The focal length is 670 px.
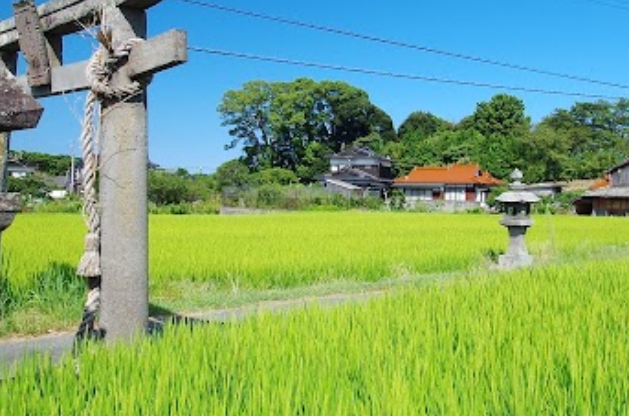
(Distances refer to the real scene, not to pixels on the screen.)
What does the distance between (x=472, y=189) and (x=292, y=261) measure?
43209 mm

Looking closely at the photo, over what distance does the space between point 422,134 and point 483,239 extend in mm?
50677

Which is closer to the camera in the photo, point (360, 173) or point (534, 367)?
point (534, 367)

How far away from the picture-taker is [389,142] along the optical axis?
236 ft

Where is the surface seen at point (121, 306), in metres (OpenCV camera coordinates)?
(-1.28, 0.65, 4.74)

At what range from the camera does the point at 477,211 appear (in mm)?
41916

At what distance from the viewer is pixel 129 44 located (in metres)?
4.64

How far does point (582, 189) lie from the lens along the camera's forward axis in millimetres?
46946

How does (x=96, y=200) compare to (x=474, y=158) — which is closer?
(x=96, y=200)

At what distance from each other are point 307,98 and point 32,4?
5720 cm

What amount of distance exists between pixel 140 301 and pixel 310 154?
55.4 m

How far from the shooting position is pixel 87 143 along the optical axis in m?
4.34

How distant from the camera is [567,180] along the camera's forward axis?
51.3m

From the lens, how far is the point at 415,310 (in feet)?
15.9

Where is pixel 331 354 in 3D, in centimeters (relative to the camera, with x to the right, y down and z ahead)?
(9, 70, 335)

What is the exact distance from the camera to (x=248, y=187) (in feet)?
158

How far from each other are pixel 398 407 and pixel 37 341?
5357mm

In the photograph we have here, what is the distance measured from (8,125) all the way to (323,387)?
1.85m

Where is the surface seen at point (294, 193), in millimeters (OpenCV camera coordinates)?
(-1200, -1096, 44555)

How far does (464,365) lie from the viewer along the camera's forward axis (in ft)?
10.8

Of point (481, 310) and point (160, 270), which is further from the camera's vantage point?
point (160, 270)

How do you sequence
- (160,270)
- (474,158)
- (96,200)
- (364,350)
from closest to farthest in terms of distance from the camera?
(364,350)
(96,200)
(160,270)
(474,158)

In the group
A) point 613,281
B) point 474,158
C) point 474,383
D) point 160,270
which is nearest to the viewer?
point 474,383
